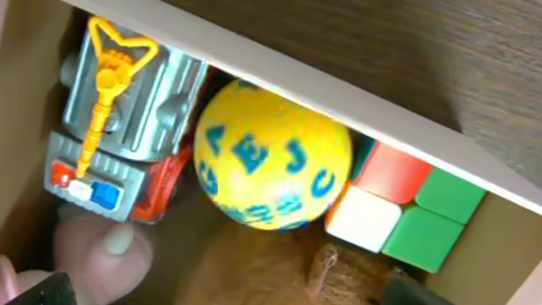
- Based on this photo, what's the distance between the brown plush at x=264, y=300 and the pink toy at x=91, y=267? Reply in plain English.
- The straight-line distance between the brown plush at x=264, y=300 and the pink toy at x=91, y=267 is 8.4 centimeters.
- depth of the pink toy at x=91, y=267
Reply in plain English.
- The depth at the pink toy at x=91, y=267 is 19.1 centimeters.
- Give the depth of the spot at x=369, y=233 relative to the camera. Reply in plain English.
- The spot at x=369, y=233 sits 17.8 centimeters from the camera.
- Give me the depth of the brown plush at x=264, y=300. Reply in plain English.
- From the lens, the brown plush at x=264, y=300 is about 17.4 centimeters away.
- Which is the more faraway one, the spot at x=114, y=48 or the spot at x=140, y=276? Reply in plain English.
- Comparing the spot at x=140, y=276 and the spot at x=114, y=48, the more distant object is the spot at x=140, y=276.
